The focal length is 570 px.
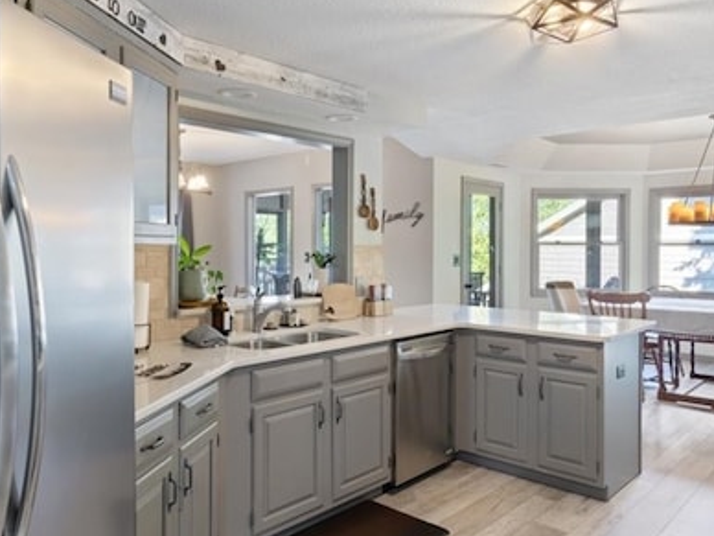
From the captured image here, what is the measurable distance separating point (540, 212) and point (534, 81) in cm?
419

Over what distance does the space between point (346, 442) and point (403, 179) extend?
10.8 feet

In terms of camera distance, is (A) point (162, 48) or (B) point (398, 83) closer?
(A) point (162, 48)

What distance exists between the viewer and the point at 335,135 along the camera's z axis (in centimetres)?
398

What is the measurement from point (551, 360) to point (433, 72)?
178cm

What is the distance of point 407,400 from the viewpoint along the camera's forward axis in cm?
336

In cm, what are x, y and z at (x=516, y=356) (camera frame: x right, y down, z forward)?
(94, 53, 354)

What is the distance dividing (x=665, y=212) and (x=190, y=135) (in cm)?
590

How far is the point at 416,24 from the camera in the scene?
2.56 m

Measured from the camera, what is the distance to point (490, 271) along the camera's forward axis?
6858 mm

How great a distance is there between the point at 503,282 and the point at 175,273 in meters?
4.87

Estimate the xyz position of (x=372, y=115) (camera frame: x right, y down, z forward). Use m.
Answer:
(0.10, -1.03, 3.85)

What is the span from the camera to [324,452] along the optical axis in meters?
2.86

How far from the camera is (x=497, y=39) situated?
2781mm

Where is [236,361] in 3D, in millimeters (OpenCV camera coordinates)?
(-521, 401, 2431)

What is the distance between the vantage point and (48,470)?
115 cm

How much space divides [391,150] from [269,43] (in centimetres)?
301

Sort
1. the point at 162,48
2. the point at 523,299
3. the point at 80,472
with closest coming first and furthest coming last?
1. the point at 80,472
2. the point at 162,48
3. the point at 523,299

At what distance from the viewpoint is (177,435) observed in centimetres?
198

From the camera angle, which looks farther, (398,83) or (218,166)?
(218,166)

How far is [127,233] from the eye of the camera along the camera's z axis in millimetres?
1455

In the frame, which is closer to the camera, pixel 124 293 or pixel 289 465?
pixel 124 293

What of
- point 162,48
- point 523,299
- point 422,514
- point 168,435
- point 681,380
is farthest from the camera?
point 523,299
